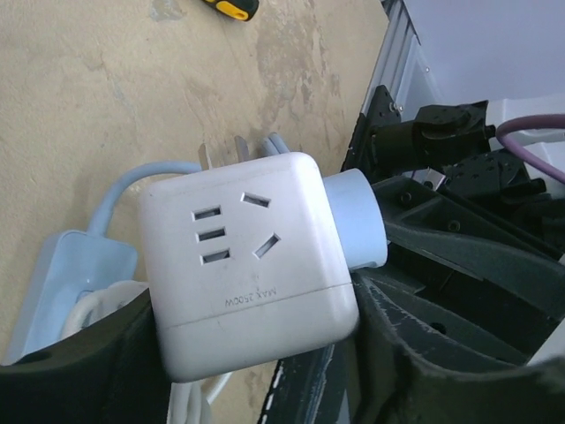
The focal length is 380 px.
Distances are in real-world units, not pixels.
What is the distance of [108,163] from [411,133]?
1.085 ft

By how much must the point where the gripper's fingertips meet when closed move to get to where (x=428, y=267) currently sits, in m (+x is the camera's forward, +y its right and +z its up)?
(0.043, 0.079, -0.003)

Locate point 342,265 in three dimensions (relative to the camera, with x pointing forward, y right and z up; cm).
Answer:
(11.1, 1.7, -1.6)

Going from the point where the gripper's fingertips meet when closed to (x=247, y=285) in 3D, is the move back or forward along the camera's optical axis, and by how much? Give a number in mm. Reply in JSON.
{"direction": "back", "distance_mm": 43}

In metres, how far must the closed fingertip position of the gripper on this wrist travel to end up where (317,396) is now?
0.27

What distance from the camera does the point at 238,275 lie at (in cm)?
10.6

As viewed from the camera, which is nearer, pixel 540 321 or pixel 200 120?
pixel 540 321

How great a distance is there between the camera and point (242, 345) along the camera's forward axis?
102 millimetres

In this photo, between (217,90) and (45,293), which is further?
(217,90)

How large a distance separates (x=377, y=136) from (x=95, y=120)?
13.25 inches

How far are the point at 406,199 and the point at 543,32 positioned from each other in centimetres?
56.8

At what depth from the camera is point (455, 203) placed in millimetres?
198

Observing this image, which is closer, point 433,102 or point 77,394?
point 77,394

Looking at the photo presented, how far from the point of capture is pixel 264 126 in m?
0.35

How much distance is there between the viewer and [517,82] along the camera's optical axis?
657mm

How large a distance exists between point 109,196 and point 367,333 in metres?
0.19

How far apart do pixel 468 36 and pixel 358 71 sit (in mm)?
264

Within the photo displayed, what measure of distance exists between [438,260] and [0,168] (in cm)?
22.0

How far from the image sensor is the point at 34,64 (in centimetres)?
20.9

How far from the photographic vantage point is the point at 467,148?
0.37 metres

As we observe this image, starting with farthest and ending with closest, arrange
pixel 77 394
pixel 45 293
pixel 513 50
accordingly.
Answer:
pixel 513 50, pixel 45 293, pixel 77 394

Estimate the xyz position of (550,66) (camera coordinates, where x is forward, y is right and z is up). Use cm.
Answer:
(61.5, 44.4, 24.1)

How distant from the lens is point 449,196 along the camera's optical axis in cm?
21.3

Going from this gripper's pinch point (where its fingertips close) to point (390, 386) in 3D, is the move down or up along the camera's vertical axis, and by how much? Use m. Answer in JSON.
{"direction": "down", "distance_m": 0.018}

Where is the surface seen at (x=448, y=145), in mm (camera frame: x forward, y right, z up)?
(385, 171, 68)

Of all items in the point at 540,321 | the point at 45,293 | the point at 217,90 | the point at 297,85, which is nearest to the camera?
the point at 540,321

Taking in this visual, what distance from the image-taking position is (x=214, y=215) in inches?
4.29
